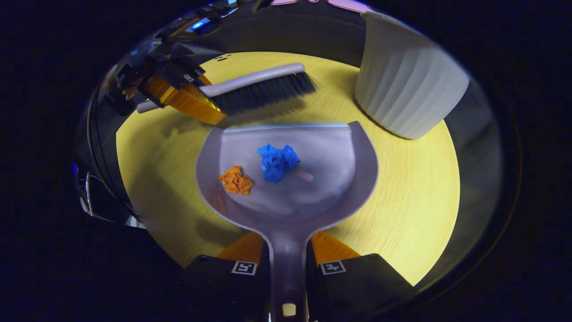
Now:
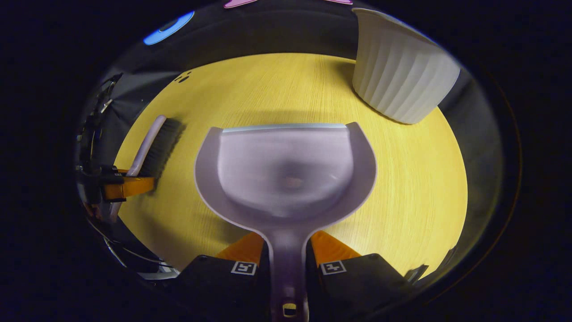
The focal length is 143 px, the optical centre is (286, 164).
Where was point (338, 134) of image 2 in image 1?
moved
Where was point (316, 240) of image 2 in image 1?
on the gripper
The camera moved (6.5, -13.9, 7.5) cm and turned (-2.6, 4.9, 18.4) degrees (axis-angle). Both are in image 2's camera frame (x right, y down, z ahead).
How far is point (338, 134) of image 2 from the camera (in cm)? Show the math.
In image 1: it moved, so can't triangulate
Depth ≈ 17.9 cm
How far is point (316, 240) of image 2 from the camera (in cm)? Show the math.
In image 1: it moves with the camera, so can't triangulate
Depth ≈ 10.0 cm
